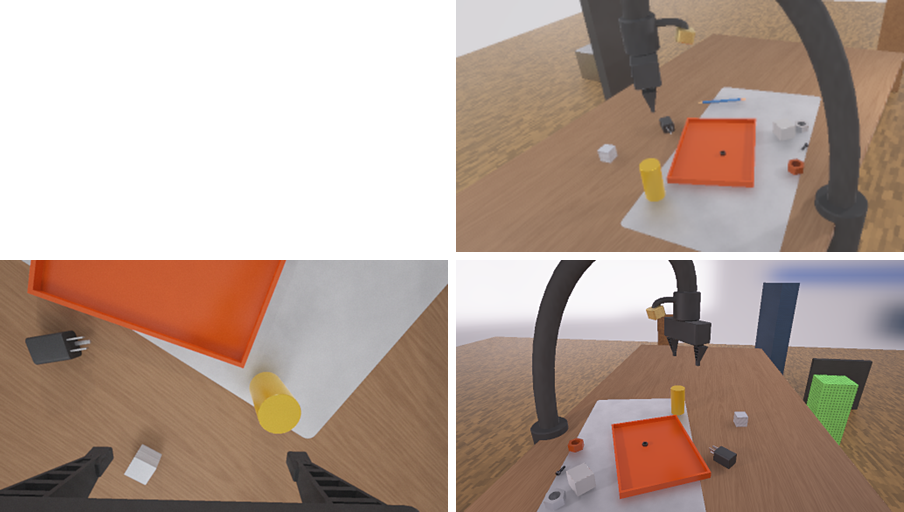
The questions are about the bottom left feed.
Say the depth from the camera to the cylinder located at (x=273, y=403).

Approximately 235 mm.

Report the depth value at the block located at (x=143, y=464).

Its depth is about 316 mm.

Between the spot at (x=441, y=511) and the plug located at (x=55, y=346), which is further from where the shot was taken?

The spot at (x=441, y=511), I'd say.

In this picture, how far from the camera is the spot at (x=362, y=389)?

It's 319 mm away.

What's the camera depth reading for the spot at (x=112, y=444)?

About 342 mm.

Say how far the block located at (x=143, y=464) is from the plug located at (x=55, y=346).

Around 172 mm, point to point.

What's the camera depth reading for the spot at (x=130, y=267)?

Roughly 270 mm.

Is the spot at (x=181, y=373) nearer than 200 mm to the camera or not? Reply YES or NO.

NO.

